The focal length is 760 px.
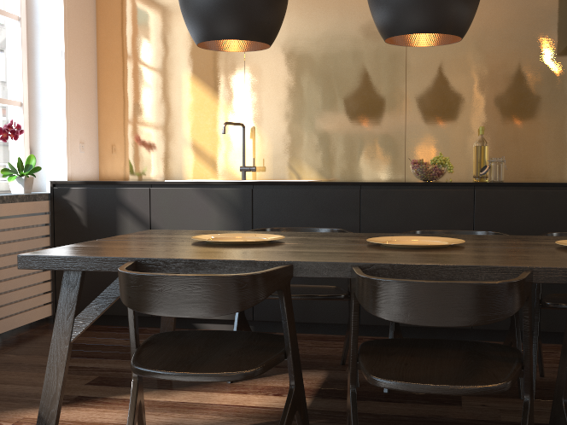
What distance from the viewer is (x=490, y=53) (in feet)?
15.5

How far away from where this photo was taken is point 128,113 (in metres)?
5.28

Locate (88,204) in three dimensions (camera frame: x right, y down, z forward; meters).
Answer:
(-1.18, -0.05, 4.62)

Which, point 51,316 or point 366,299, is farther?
point 51,316

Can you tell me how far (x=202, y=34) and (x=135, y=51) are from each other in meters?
2.66

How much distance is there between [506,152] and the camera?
4.74 metres

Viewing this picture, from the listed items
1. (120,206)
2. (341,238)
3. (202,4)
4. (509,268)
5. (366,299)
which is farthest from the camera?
(120,206)

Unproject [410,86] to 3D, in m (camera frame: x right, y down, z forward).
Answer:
(0.82, -0.81, 4.85)

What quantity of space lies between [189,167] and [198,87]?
0.55m

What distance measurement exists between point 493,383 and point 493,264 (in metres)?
0.36

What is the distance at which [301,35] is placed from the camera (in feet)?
16.4

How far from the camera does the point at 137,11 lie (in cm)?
522

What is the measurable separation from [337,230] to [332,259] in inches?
53.6

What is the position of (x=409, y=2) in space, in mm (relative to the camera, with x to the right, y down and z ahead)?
(419, -700, 2514)

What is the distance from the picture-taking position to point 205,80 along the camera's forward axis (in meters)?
5.15

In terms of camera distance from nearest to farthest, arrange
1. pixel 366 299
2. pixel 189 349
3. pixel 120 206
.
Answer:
pixel 366 299 < pixel 189 349 < pixel 120 206

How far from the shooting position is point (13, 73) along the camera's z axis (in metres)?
25.3

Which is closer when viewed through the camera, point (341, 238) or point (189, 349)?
point (189, 349)

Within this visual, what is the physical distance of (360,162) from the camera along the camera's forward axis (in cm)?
495

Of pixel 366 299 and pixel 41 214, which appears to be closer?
pixel 366 299

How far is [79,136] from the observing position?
5076 millimetres

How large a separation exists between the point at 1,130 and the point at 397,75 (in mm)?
2424

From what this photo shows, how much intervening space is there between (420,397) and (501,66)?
8.05 ft
